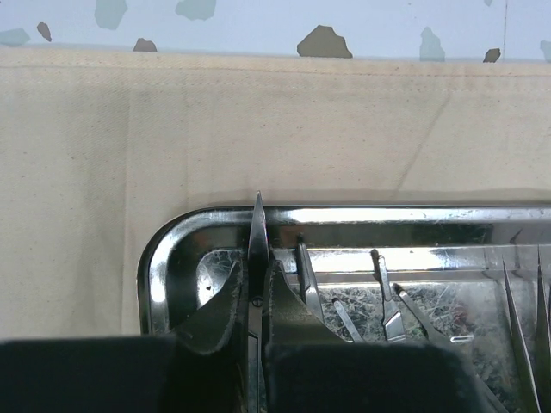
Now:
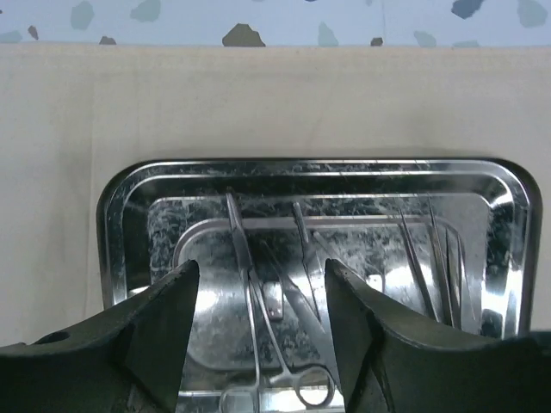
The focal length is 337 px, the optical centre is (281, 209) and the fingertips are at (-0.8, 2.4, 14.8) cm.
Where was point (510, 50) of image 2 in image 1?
out of view
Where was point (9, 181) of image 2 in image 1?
[22, 229]
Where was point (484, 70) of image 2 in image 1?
out of view
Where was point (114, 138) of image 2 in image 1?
[156, 174]
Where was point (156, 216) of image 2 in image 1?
[208, 269]
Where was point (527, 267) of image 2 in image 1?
out of view
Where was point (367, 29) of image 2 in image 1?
[481, 37]
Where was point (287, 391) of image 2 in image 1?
out of view
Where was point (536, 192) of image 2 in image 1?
out of view
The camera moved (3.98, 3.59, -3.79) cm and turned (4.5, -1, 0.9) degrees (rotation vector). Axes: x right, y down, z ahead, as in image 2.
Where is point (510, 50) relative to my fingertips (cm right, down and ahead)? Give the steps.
Match in image 1: out of view, so can't triangulate
Depth by eye ~ 18.7 cm
Right of the camera ~ 13.0 cm
Down from the camera ~ -9.0 cm
From the fingertips = (right, down, depth) - fingertips = (13.0, -9.0, 18.7) - (-0.8, 2.4, 14.8) = (13.8, -11.4, 3.9) cm
Would the fingertips close on that exact spot? no
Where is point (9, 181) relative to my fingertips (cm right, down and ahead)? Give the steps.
Match in image 1: (22, 229)
Lens distortion: small
With the camera's turn undone = (22, 229) rotated by (-4.5, 1, -0.9) degrees = (30, 259)
Disparity in y = 259 - 181 = 78 px
Pixels from centre = 259 - 209 = 50 px
Depth = (focal length * move down - pixels from centre * move ahead) / disparity = (337 * 3.59 - 50 * (-3.79)) / 78 = (1209.83 - (-189.5)) / 78 = 1399.33 / 78 = 17.9 cm
Right of the camera ~ -14.7 cm
Down from the camera ~ -1.5 cm
From the fingertips = (right, down, depth) - fingertips = (-14.7, -1.5, 17.9) - (-0.8, 2.4, 14.8) = (-13.9, -3.9, 3.1) cm
Would the fingertips close on that exact spot? no
